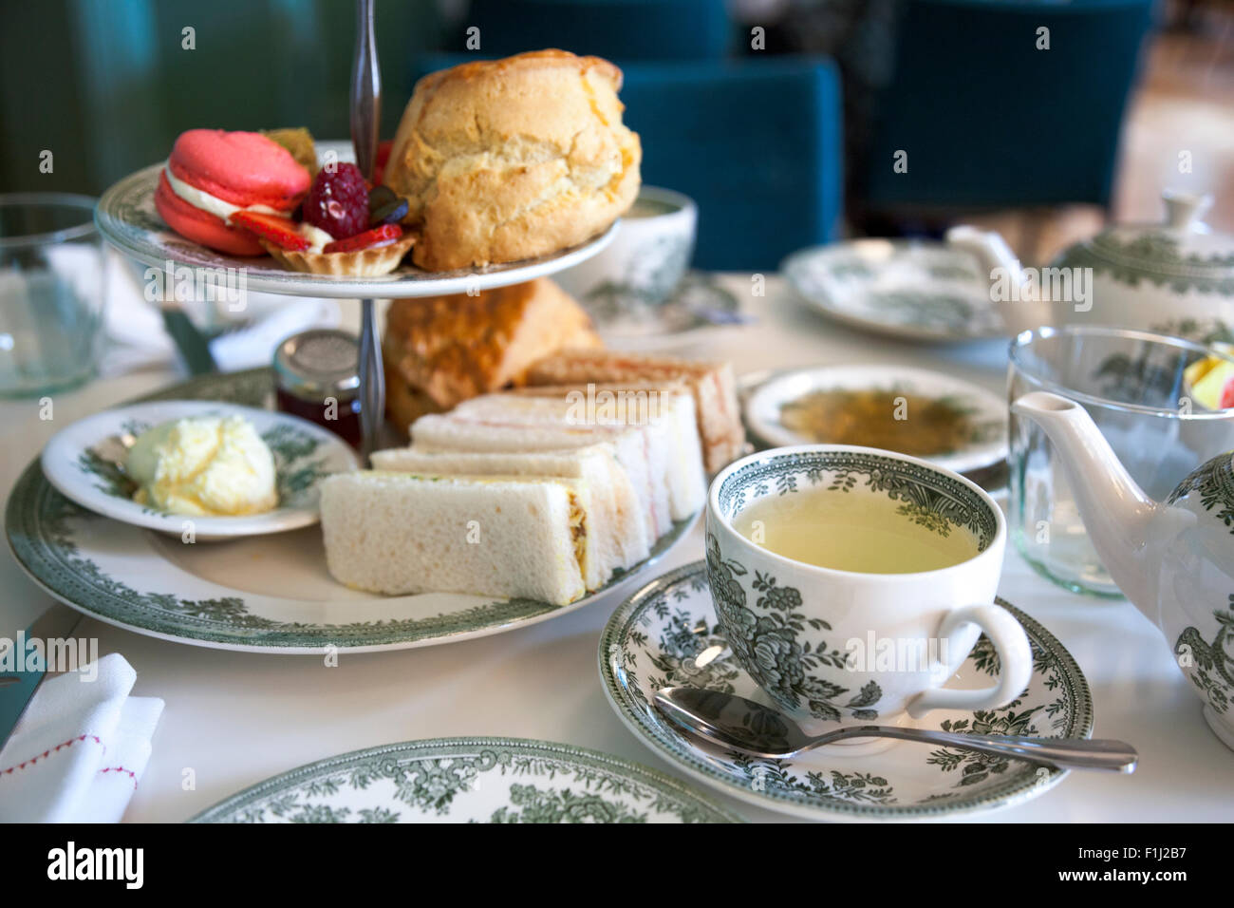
How far off is the white bread sandwich near (583, 424) from whoever took this picture (metres)? The depth is 0.614 m.
Please compare the small side plate near (116, 492) and the teacup near (863, 608) and say which is nearer to the camera. The teacup is closest.
Is the green floral dinner plate near (468, 785) in excess of 0.2 m from the lens? Yes or no? Yes.
Find the depth of the cake stand top tier plate near (266, 274). Answer in metres. 0.540 m or so.
